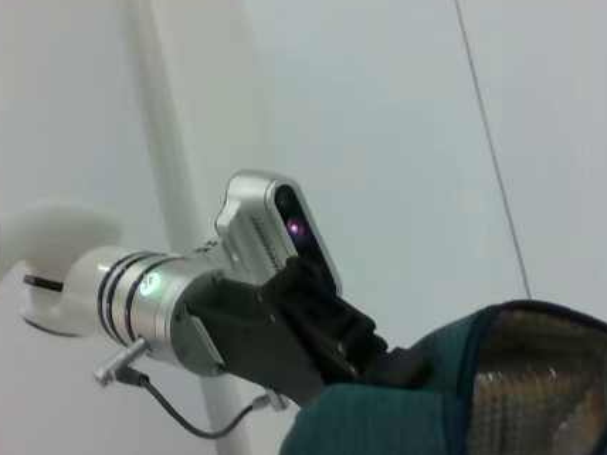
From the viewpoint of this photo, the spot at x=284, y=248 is 48 centimetres away.
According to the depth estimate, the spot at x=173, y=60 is 130 centimetres from the camera.
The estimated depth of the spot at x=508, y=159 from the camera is 74 centimetres.
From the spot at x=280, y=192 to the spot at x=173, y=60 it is 86 centimetres.
